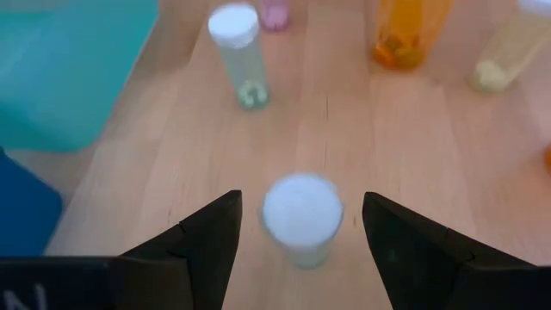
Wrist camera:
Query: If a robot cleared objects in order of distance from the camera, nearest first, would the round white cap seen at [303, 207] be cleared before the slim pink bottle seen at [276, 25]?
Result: yes
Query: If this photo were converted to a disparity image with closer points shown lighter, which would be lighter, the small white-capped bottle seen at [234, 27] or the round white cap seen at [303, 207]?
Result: the round white cap
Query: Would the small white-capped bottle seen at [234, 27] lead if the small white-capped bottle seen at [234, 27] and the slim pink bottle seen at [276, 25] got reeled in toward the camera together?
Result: yes
